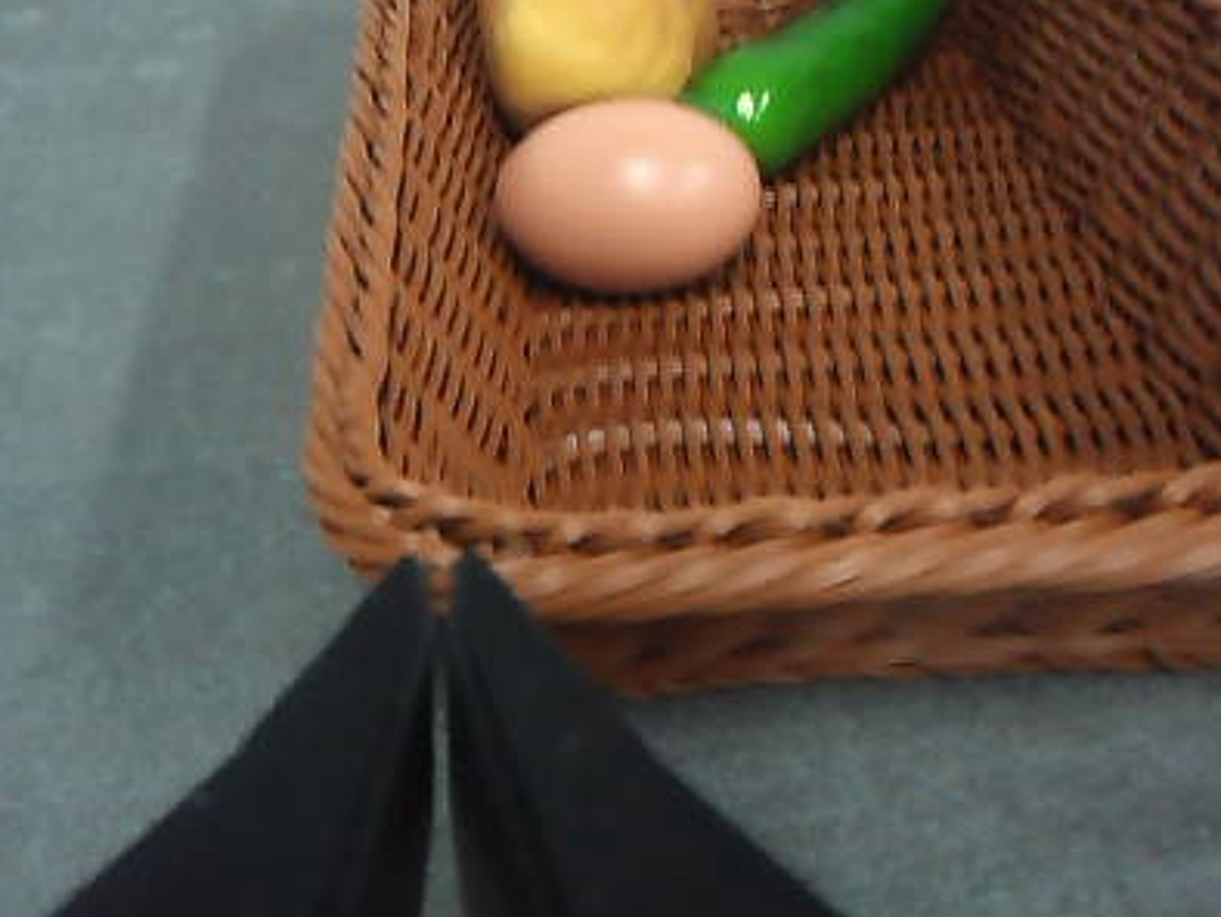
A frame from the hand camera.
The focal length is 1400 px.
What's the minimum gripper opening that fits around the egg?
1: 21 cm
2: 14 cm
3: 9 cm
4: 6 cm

4: 6 cm

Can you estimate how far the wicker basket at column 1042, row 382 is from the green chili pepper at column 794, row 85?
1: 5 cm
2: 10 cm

2: 10 cm

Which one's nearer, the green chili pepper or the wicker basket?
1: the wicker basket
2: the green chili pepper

1: the wicker basket

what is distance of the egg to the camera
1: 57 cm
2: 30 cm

2: 30 cm

